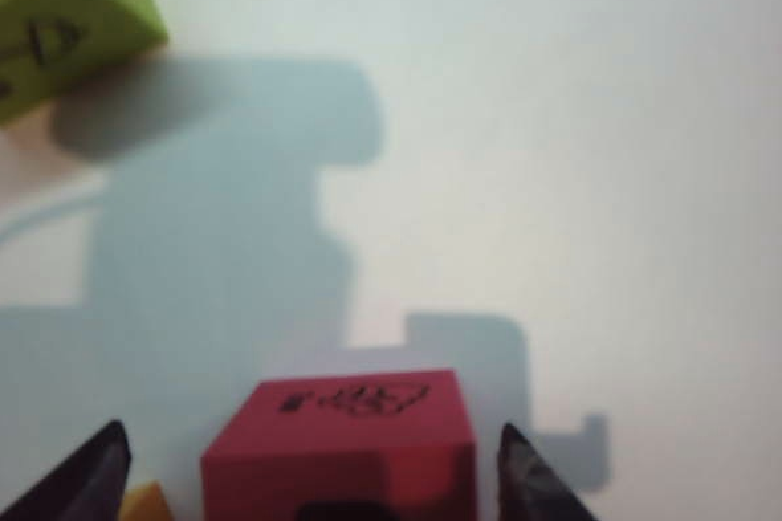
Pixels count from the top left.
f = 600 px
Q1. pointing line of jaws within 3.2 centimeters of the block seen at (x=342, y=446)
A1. Yes.

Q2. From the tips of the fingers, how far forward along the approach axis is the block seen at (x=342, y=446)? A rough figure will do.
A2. 1 centimeter.

